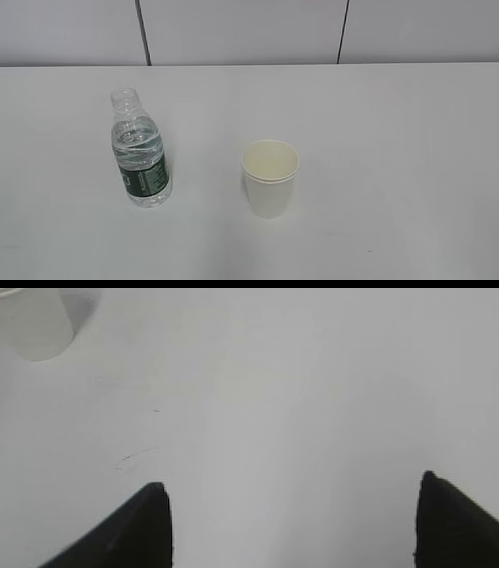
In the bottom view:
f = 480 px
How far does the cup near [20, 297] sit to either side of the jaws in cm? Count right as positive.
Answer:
-21.0
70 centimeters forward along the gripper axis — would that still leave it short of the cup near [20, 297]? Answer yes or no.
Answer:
No.
